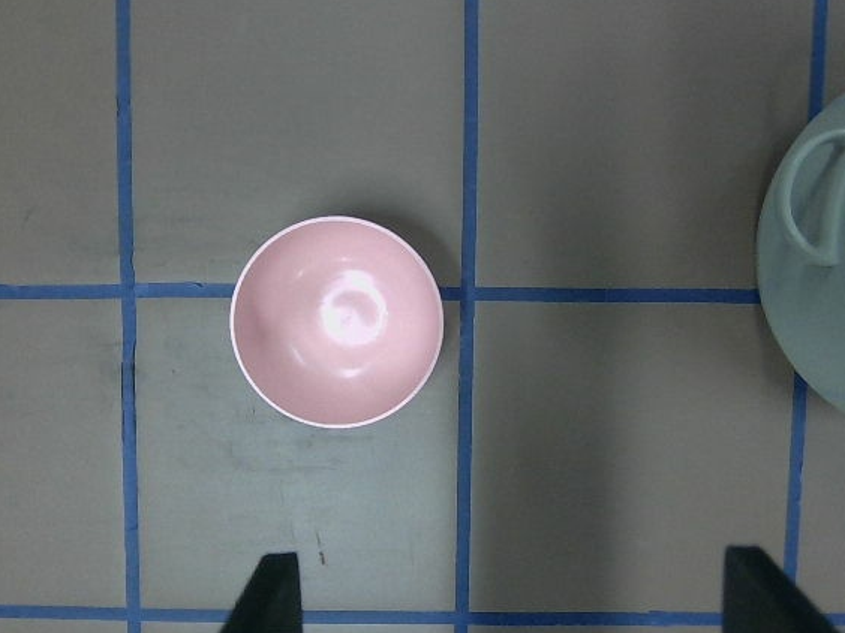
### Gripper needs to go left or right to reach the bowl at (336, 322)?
I'm going with left.

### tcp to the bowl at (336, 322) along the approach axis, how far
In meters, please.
Approx. 0.330 meters.

